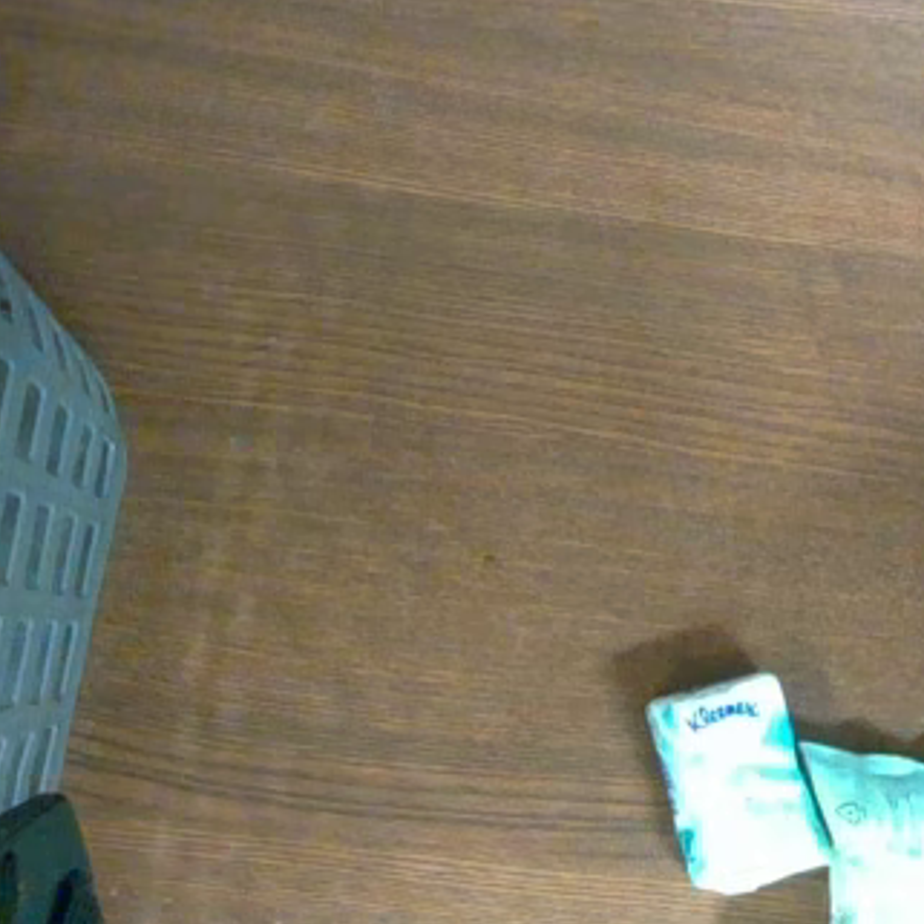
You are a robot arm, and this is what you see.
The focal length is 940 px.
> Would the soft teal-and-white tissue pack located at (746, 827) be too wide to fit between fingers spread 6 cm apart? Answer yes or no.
no
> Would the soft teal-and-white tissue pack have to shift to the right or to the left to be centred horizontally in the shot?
left
